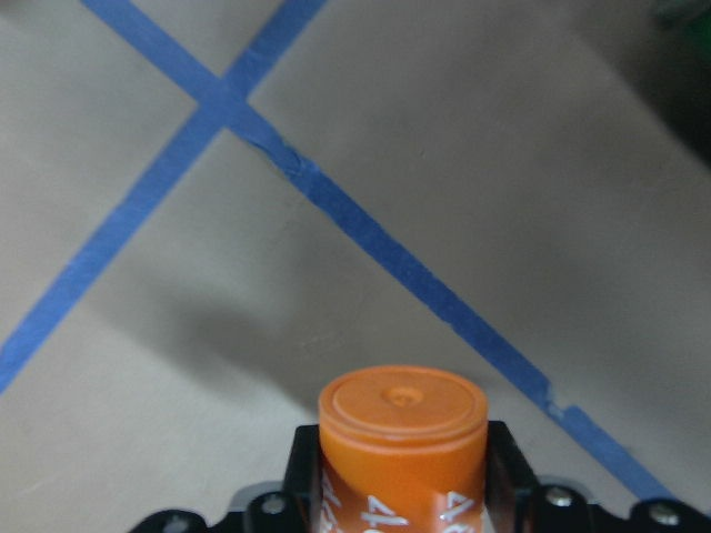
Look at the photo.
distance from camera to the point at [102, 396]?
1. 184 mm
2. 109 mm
1.
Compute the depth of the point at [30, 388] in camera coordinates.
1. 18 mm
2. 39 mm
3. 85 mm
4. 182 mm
4.
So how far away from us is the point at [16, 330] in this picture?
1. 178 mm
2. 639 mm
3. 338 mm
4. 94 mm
1.
